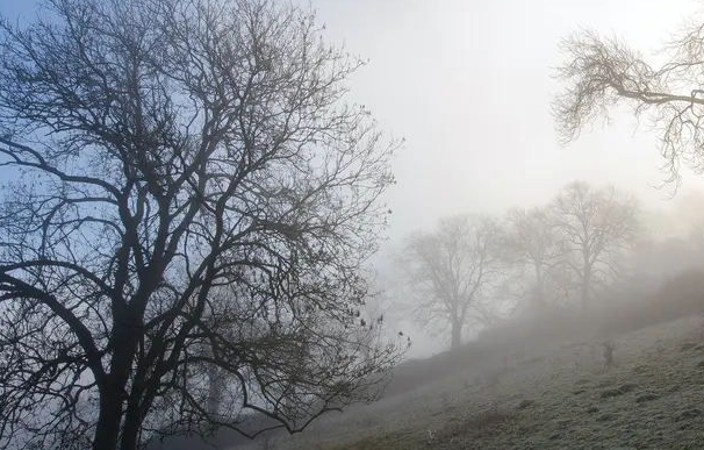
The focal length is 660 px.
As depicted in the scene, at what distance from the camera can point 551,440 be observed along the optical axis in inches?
381

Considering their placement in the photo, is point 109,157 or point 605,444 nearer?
point 605,444

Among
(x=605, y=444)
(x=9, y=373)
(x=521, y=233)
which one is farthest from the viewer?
(x=521, y=233)

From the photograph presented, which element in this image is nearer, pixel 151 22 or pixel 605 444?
pixel 605 444

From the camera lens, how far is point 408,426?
54.1 ft

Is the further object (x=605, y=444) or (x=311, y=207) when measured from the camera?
(x=311, y=207)

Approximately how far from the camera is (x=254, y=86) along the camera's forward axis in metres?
14.7

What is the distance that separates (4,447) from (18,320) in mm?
2253

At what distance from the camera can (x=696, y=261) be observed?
5589 cm

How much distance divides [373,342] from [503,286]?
5504 centimetres

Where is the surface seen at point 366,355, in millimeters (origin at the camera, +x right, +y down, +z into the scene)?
(404, 2675, 14013)

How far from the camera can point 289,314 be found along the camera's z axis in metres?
14.8

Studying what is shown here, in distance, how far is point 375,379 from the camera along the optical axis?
1422 centimetres

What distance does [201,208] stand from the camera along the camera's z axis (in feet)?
48.7

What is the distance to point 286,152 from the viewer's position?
49.0 ft

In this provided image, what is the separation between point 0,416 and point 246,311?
15.0ft

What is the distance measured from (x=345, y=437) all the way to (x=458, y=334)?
1700 inches

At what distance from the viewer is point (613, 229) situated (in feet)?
173

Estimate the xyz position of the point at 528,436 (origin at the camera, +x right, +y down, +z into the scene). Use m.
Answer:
(2.85, 3.36, 10.39)

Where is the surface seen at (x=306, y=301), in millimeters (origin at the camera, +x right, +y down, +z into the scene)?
(-845, 1586, 14369)

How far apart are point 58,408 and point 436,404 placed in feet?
34.3

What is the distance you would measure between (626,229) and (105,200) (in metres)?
47.2

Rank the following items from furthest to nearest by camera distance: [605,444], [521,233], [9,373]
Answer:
[521,233] → [9,373] → [605,444]
